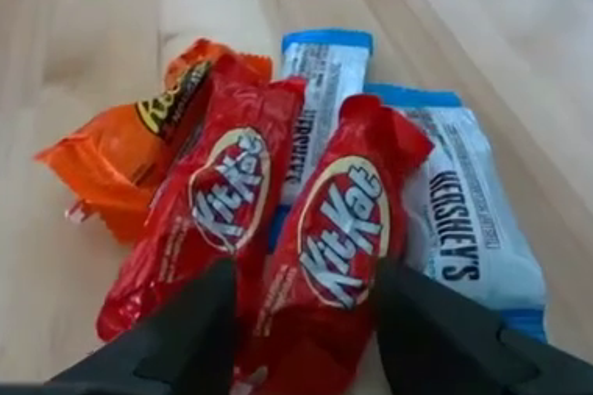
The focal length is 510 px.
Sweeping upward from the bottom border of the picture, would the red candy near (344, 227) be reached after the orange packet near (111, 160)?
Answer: no
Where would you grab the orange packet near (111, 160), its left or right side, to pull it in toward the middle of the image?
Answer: right
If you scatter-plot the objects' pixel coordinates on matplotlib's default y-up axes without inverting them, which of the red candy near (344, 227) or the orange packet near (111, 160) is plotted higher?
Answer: the red candy
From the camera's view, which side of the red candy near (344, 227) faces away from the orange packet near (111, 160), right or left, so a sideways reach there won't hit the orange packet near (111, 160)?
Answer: right
